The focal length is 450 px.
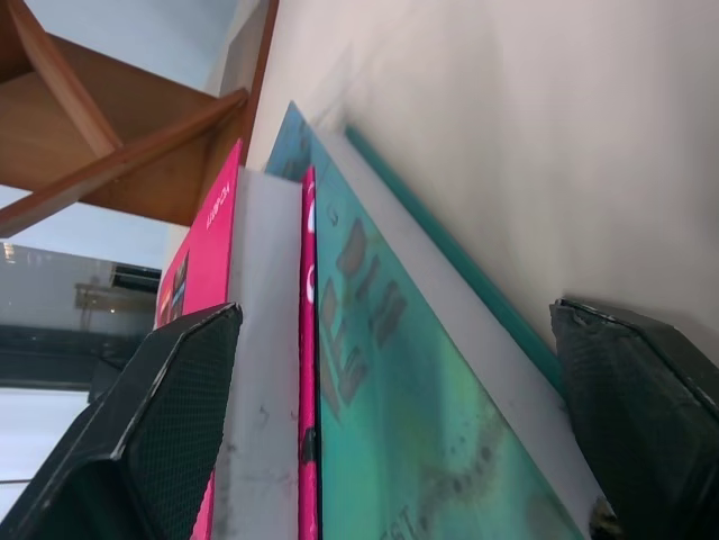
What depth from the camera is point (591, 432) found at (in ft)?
0.252

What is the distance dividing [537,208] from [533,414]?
5.1 cm

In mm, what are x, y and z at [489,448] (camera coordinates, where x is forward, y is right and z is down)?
(78, 24, 31)

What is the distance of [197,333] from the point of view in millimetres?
77

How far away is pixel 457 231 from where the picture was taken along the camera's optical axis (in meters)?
0.131

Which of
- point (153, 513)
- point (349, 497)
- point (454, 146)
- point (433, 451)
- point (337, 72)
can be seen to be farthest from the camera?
point (337, 72)

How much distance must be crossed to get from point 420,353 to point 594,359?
0.104 feet

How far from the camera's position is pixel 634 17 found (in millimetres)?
94

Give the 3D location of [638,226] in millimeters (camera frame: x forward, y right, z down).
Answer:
(87, 57, -9)

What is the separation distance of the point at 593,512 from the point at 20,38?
519 millimetres

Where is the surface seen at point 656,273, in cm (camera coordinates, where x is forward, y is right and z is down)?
(8.4, 5.8, 0.0)

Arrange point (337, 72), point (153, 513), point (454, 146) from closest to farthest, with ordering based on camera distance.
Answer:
1. point (153, 513)
2. point (454, 146)
3. point (337, 72)

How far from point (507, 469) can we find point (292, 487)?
7.1 centimetres

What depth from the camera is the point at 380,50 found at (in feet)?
0.654

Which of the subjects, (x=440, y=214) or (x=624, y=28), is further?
(x=440, y=214)

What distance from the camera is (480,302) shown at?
0.115 meters

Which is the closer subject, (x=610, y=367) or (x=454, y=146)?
(x=610, y=367)

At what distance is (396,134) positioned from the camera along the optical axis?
173 mm

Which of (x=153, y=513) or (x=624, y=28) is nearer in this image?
(x=153, y=513)

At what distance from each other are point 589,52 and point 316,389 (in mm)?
116

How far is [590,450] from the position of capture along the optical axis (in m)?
0.077

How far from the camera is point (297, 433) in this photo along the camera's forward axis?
0.135 m

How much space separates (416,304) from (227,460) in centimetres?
7.0
